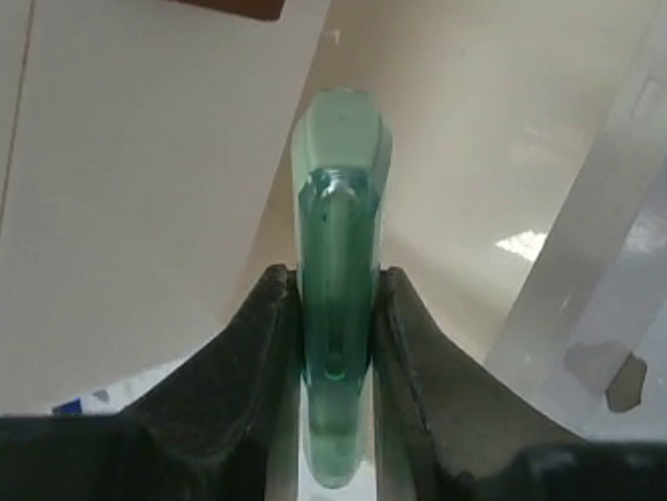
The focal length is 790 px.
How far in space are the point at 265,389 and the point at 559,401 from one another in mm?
186

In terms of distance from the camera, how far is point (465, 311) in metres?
0.27

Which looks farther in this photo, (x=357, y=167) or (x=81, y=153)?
(x=81, y=153)

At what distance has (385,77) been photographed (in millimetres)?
270

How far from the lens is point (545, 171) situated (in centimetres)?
24.1

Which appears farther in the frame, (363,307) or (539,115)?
(539,115)

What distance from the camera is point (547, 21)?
0.754 ft

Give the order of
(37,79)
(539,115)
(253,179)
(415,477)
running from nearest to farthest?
(415,477), (37,79), (253,179), (539,115)

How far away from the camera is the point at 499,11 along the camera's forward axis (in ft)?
0.78

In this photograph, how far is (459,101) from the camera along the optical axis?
0.26 meters

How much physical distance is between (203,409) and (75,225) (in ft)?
0.33

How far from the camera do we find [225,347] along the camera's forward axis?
4.03 inches

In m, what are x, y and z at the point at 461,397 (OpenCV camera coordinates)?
(0.014, 0.016, 0.086)

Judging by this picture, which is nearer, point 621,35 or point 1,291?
point 1,291

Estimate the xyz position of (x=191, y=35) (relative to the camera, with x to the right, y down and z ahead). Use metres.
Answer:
(-0.029, -0.044, 0.160)

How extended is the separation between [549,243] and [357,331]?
5.9 centimetres

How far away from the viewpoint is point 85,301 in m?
0.19

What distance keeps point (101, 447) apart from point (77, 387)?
0.18 m

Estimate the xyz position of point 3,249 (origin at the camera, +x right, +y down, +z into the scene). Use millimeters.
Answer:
(-66, 0, 159)

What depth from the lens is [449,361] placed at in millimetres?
97

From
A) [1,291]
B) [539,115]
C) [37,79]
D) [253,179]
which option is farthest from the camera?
[539,115]

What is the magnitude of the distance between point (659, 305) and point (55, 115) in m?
0.17

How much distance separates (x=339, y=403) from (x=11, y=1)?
0.278 ft
